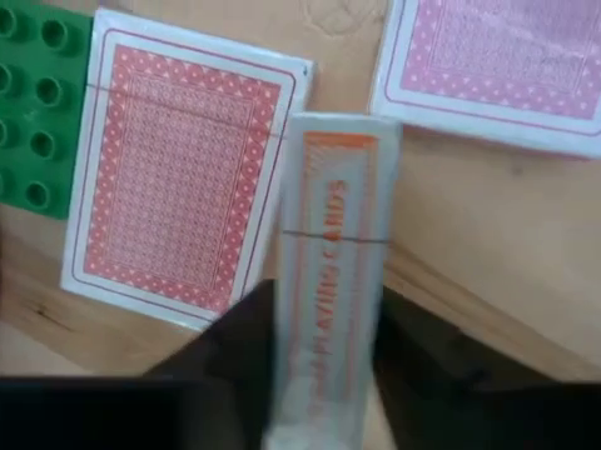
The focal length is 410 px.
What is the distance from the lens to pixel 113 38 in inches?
4.58

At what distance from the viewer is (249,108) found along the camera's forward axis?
0.386 ft

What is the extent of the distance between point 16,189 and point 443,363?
0.136 meters

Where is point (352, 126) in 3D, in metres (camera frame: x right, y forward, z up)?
(0.009, 0.073, 0.017)

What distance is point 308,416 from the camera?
0.267ft

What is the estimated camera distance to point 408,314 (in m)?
0.083

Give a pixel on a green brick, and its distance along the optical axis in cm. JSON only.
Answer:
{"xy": [25, 113], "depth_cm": 12.2}

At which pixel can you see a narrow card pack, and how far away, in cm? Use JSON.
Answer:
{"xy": [328, 250], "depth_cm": 7.6}

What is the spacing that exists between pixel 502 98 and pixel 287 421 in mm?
97

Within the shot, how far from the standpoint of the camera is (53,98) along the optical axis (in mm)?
121

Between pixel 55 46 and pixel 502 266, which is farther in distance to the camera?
pixel 502 266

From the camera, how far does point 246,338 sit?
71mm

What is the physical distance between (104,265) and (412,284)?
0.105 metres

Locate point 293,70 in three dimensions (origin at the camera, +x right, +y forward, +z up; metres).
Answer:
(-0.002, 0.116, 0.044)

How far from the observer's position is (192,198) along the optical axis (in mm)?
125

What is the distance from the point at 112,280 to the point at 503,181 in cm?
13.2

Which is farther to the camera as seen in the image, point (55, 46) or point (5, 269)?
point (5, 269)

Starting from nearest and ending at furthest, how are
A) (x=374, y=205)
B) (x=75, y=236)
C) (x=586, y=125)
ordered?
1. (x=374, y=205)
2. (x=586, y=125)
3. (x=75, y=236)

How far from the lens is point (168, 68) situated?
11.7cm
